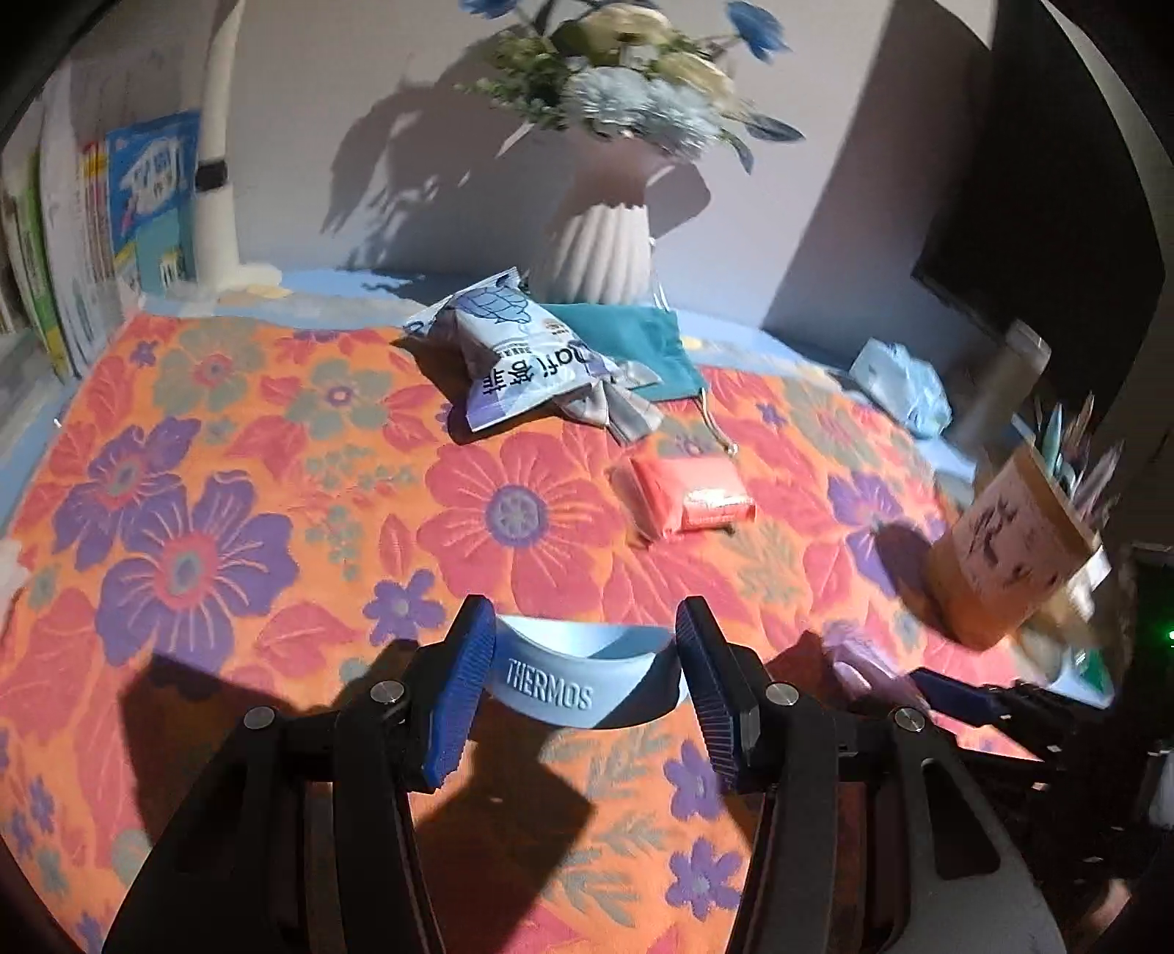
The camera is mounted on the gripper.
Operator: To reach the flowered cloth @ <250, 511>, which vertical direction in the picture must the teal drawstring pouch travel?
Robot: down
Operator: Does the width of the coral-red soft packet fall short of 0.09m?
Robot: Yep
Operator: Where the flowered cloth @ <250, 511> is the reference, is the coral-red soft packet right or left of it in the photo?
Robot: right
Operator: does moving the flowered cloth @ <250, 511> to the teal drawstring pouch mean bringing it closer to the camera or farther from the camera?
Robot: farther
Operator: the spot where the coral-red soft packet @ <682, 492> is: what camera-relative move (left/right, up/down, forward/back) gets the teal drawstring pouch @ <625, 332> there? In meters, please.
Robot: 0.018 to the right, 0.116 down, 0.098 back
